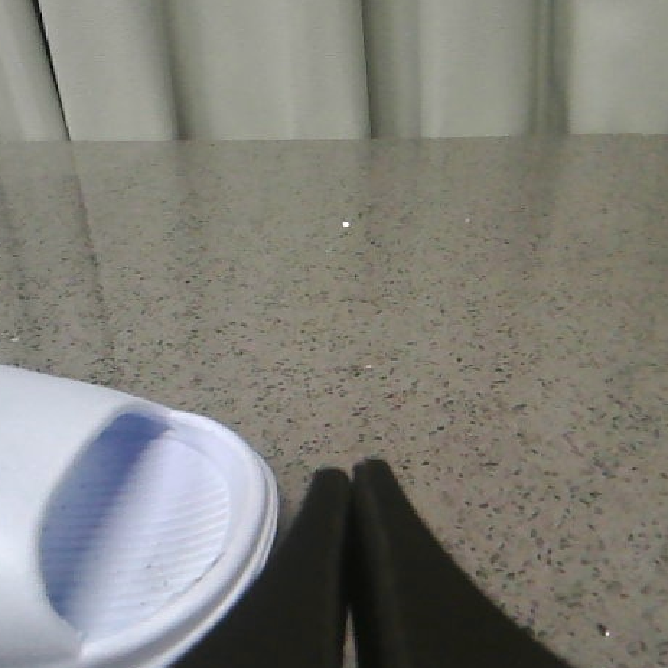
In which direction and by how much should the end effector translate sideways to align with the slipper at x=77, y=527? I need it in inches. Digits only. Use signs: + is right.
-3
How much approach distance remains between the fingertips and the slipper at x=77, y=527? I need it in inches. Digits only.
2
